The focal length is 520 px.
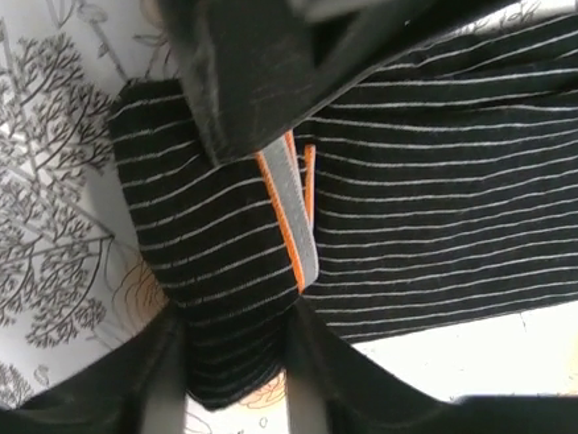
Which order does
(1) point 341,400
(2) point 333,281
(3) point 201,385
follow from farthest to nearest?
(2) point 333,281 → (3) point 201,385 → (1) point 341,400

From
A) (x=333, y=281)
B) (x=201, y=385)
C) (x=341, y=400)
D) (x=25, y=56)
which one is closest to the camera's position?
(x=341, y=400)

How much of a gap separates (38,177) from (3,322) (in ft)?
0.14

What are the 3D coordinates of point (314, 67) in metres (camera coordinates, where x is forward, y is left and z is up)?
(0.085, -0.004, 0.024)

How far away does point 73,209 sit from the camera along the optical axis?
129mm

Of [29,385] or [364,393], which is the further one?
[29,385]

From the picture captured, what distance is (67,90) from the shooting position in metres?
0.12

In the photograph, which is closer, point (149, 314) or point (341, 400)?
point (341, 400)

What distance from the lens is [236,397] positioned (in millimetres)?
139

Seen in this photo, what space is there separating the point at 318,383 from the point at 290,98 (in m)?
0.05

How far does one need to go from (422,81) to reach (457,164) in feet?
0.09

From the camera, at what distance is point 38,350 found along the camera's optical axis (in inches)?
5.51

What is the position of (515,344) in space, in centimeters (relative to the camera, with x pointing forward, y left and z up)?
(20.2, -8.5, -4.9)

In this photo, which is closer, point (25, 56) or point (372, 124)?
point (25, 56)

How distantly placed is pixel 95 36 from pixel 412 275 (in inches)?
4.40

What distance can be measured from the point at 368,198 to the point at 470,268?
4.9 centimetres

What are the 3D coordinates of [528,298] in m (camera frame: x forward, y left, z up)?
(0.183, -0.081, -0.028)

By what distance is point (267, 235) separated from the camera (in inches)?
5.03

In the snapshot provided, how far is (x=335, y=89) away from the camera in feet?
0.33

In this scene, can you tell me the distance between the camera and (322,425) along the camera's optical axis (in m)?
0.07

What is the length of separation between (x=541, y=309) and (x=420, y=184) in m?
0.09

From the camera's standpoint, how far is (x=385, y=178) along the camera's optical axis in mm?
144

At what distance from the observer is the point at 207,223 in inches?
4.85
